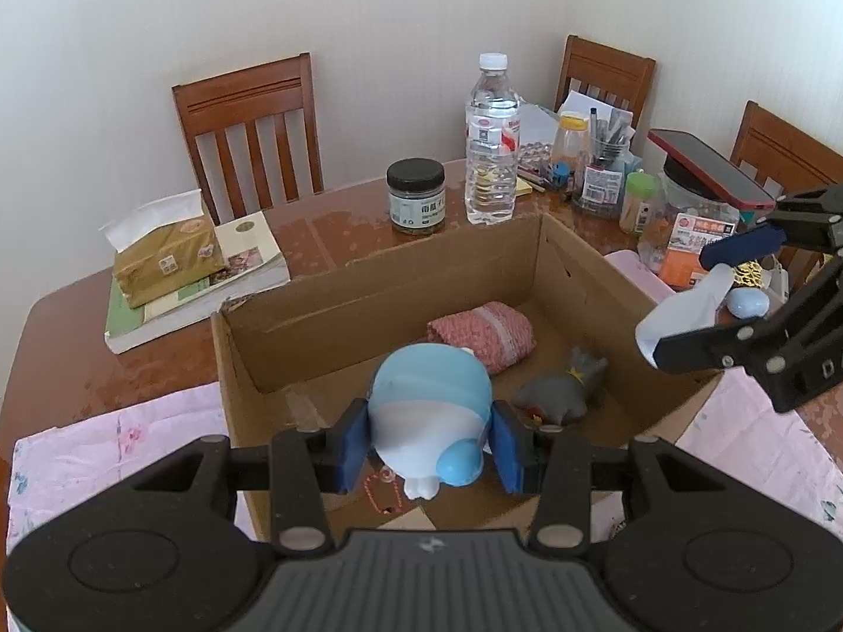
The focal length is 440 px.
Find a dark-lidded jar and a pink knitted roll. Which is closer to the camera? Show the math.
Dark-lidded jar: at (414, 181), depth ≈ 50.0 cm
Pink knitted roll: at (499, 335), depth ≈ 36.8 cm
Comparison: 36.8 < 50.0
Answer: pink knitted roll
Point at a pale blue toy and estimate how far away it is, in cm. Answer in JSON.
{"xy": [430, 391], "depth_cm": 12.7}
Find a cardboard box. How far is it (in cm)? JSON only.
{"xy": [303, 346], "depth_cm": 35.4}
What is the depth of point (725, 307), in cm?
44.0
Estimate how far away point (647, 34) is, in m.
1.012
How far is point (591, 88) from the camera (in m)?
1.281
